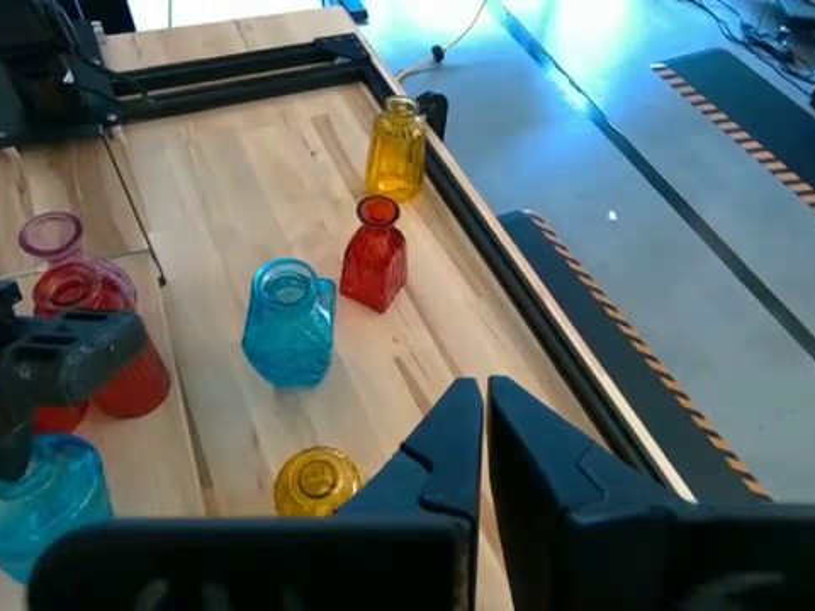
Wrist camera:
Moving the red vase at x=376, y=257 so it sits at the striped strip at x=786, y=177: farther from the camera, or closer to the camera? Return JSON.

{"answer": "farther"}

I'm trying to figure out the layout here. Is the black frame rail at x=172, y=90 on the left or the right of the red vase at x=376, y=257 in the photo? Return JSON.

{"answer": "left"}

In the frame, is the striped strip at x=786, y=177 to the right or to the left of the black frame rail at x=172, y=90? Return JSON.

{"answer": "right"}

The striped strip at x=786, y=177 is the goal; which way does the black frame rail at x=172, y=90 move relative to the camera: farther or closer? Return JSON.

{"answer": "farther"}

